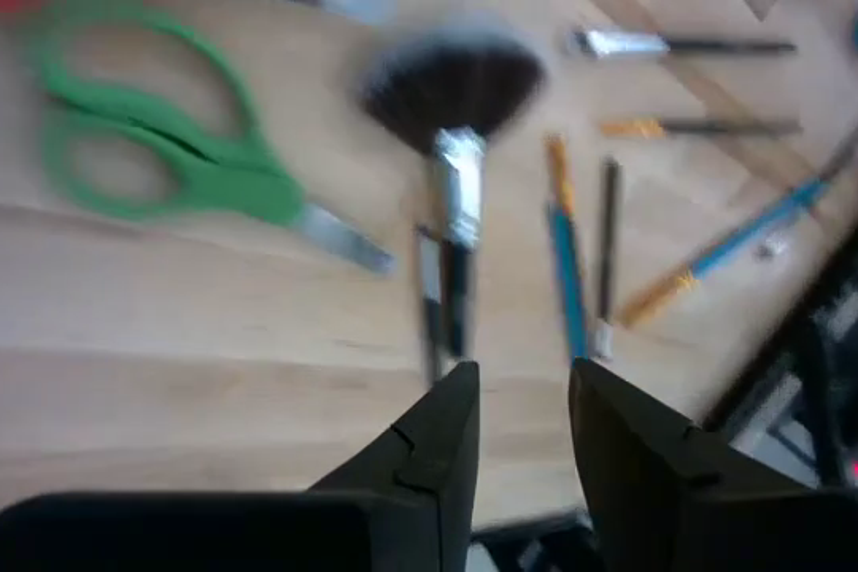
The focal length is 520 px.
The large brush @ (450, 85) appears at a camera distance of eighteen centimetres.
